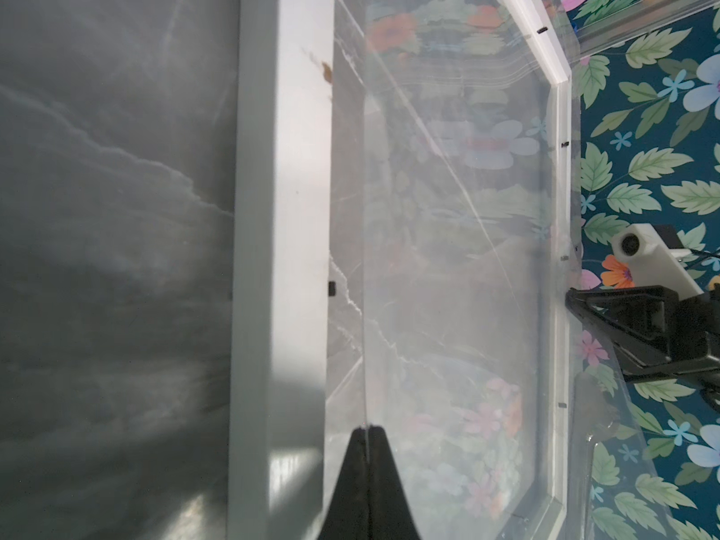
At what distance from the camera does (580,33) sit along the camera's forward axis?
0.486 metres

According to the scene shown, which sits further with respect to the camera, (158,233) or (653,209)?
(653,209)

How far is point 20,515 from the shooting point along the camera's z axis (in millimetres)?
66

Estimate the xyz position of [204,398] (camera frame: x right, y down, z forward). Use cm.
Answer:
(-4.6, 3.5, 9.0)

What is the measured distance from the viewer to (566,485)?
1.021 ft

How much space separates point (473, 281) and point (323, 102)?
0.161m

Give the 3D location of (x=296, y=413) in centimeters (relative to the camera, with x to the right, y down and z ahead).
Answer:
(-1.7, 3.7, 8.3)

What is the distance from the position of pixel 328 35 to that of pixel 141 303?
0.087 metres

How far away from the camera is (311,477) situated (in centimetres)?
8.6

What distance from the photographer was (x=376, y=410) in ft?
0.467

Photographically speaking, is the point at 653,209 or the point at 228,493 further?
the point at 653,209

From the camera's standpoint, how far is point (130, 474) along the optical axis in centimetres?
7.8

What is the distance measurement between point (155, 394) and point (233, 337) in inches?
0.90

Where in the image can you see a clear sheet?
[447,210]

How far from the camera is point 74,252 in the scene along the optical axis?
0.071 m

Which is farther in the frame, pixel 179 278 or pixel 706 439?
pixel 706 439

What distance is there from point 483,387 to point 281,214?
208 millimetres

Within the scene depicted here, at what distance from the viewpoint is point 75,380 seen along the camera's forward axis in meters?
0.071
